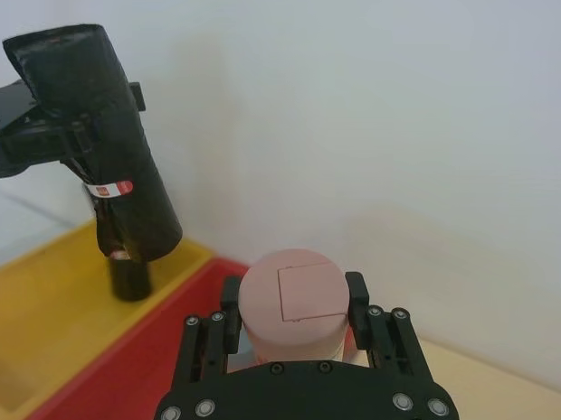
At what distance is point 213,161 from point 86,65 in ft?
0.65

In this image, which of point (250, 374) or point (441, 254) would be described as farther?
point (441, 254)

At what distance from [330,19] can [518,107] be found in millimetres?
140

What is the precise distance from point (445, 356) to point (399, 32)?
0.28m

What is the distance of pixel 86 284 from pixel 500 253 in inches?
17.60

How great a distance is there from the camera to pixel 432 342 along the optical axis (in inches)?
13.24

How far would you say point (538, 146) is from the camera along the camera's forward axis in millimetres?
231

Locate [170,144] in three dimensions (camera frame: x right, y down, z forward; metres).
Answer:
(-0.122, -0.072, 0.391)

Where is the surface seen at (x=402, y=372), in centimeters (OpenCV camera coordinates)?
(4.4, 5.9, 12.8)

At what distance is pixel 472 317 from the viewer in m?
0.30

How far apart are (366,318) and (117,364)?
251 millimetres

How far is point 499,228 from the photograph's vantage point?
0.27m

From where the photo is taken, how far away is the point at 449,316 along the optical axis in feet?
1.04

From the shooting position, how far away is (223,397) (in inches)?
3.96

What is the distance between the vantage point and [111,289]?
42.1 cm

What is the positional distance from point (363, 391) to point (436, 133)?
20.9 cm

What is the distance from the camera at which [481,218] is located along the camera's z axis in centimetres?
26.8

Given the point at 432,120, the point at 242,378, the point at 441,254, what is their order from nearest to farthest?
the point at 242,378, the point at 432,120, the point at 441,254

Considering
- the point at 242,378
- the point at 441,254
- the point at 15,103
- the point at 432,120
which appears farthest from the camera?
the point at 441,254

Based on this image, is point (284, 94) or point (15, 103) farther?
point (284, 94)

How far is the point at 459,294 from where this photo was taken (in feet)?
0.99

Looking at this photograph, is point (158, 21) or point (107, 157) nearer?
point (107, 157)

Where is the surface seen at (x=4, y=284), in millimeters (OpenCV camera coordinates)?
(-293, 80, 373)
